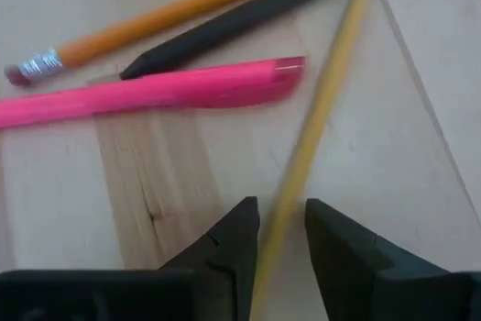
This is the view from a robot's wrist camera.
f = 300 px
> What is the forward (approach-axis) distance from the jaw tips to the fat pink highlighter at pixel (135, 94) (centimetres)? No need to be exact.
Looks like 1 centimetre.
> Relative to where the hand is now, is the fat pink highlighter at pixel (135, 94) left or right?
For the fat pink highlighter at pixel (135, 94), it's left.
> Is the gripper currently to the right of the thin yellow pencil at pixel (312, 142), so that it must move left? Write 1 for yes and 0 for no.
0
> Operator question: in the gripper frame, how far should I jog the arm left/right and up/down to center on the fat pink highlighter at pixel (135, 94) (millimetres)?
To line the gripper up with the fat pink highlighter at pixel (135, 94) in its own frame, it should move 52 millimetres left and 40 millimetres up.
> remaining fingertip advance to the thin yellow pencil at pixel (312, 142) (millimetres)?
11 millimetres forward.
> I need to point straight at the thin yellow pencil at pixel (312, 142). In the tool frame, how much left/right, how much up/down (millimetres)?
Aligning the claw with the thin yellow pencil at pixel (312, 142) in the gripper frame takes 12 millimetres right and 22 millimetres up.
